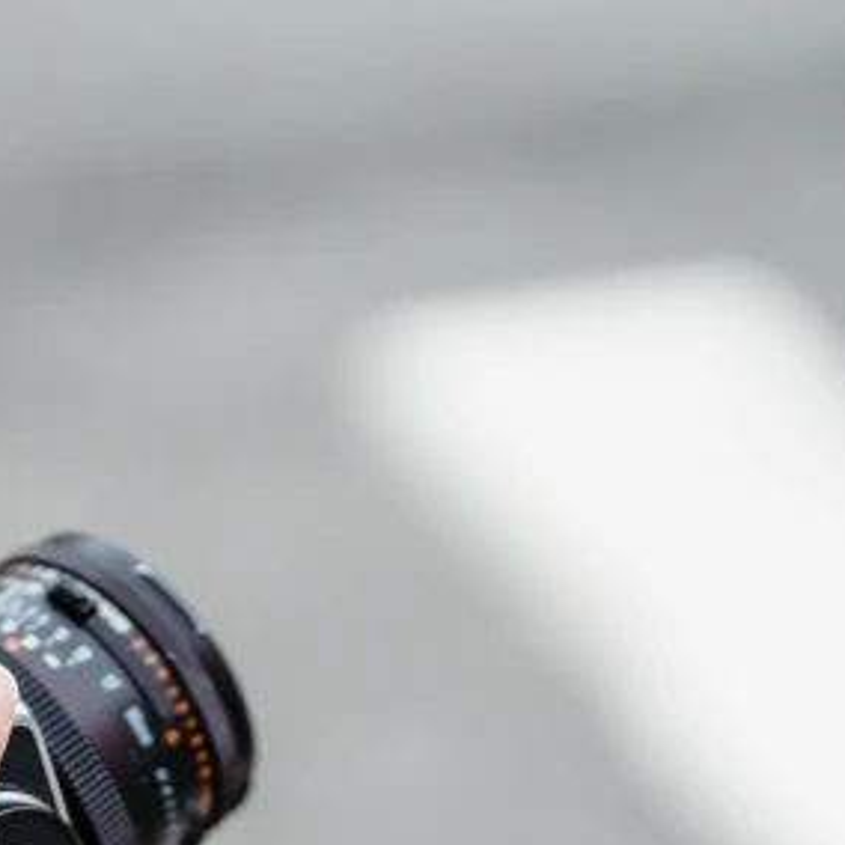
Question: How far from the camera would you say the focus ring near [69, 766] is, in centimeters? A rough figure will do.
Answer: Estimated at 66 cm.

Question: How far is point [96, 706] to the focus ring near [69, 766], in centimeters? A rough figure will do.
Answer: Approximately 2 cm.

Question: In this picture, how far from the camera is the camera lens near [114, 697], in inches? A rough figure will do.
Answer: Estimated at 27 in.

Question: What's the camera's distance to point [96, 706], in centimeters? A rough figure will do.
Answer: Estimated at 67 cm.

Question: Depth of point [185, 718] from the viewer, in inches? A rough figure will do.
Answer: 27 in or so.

